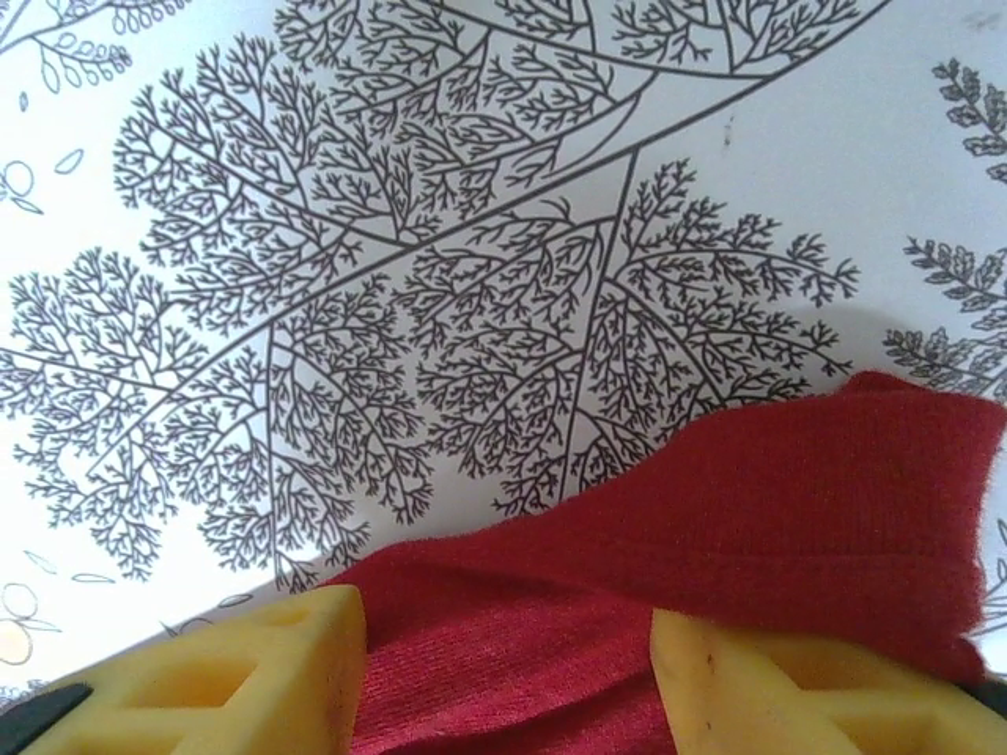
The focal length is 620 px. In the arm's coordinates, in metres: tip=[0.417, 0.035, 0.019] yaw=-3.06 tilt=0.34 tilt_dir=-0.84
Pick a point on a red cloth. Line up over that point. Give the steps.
Red cloth: pixel (820, 515)
Where the gripper would land: (515, 611)
Gap right in the picture ≈ 0.040 m
Gap up in the picture ≈ 0.020 m
Picture right, in the arm's axes = (cos(yaw), sin(yaw)) = (cos(-3.06), sin(-3.06)) = (-0.997, -0.082)
Picture up, in the arm's axes = (-sin(yaw), cos(yaw)) = (0.082, -0.997)
Move = gap right × picture right + gap up × picture up = 0.040 × (-0.997, -0.082) + 0.020 × (0.082, -0.997) = (-0.038, -0.023) m
New position = tip + move = (0.417, 0.035) + (-0.038, -0.023) = (0.379, 0.012) m
Distance to move = √((-0.038)² + (-0.023)²) = 0.044 m
Lined up before the move (within 0.02 m)? 0.044 ≥ 0.02, so no
